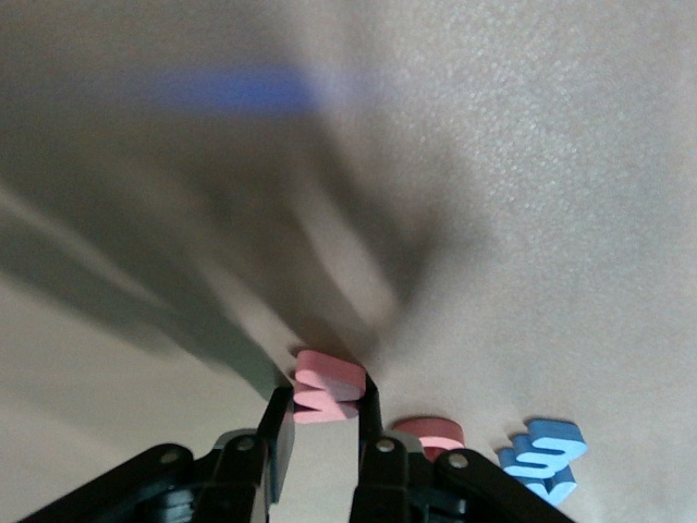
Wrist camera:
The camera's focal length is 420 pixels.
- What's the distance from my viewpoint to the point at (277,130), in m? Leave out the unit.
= 0.087
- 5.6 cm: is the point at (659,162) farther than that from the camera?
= yes
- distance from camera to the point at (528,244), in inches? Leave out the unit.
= 4.2
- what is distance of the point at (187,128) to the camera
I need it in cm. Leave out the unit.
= 8.7
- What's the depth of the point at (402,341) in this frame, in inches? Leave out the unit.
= 5.3
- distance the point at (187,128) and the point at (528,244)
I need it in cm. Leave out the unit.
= 8.4
